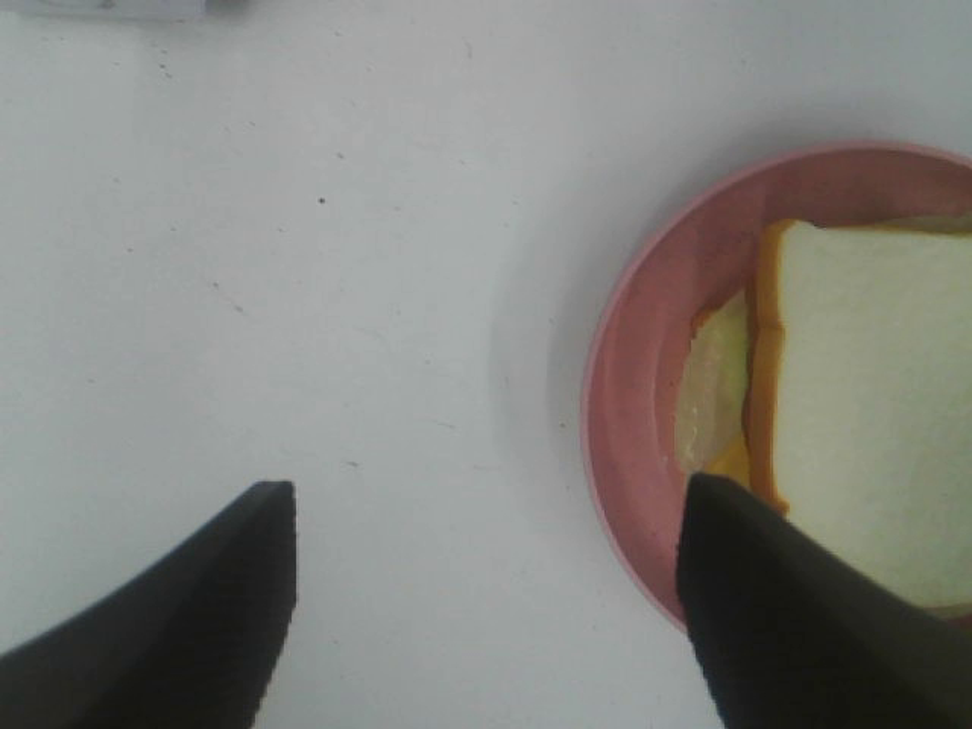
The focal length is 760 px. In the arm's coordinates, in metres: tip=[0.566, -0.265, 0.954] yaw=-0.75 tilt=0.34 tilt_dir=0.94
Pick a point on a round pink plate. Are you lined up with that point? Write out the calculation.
Round pink plate: pixel (696, 261)
Going straight down, the gripper lands at: (496, 396)
Error right in the picture ≈ 0.077 m
Error up in the picture ≈ 0.054 m
Picture right, in the arm's axes = (cos(yaw), sin(yaw)) = (cos(-0.75), sin(-0.75)) = (0.732, -0.682)
Picture up, in the arm's axes = (-sin(yaw), cos(yaw)) = (0.682, 0.732)
Move = error right * picture right + error up * picture up = 0.077 * (0.732, -0.682) + 0.054 * (0.682, 0.732) = (0.093, -0.013) m
Target = tip + move = (0.566, -0.265) + (0.093, -0.013) = (0.659, -0.278) m
Length of the move = sqrt(0.093^2 + (-0.013)^2) = 0.094 m
Lined up (within 0.02 m)? 0.094 >= 0.02, so no
